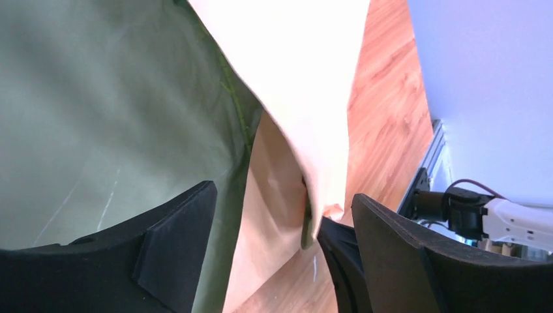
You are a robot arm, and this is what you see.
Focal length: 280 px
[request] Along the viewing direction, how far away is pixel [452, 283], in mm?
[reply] 62 mm from the camera.
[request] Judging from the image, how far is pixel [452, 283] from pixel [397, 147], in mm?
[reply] Somewhere around 546 mm.
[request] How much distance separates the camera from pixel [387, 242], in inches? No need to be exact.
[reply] Looks like 4 in.
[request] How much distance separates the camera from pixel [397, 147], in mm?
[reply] Somewhere near 569 mm.
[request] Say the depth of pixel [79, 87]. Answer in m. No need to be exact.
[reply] Approximately 0.18 m.
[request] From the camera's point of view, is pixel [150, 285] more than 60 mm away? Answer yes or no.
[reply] yes
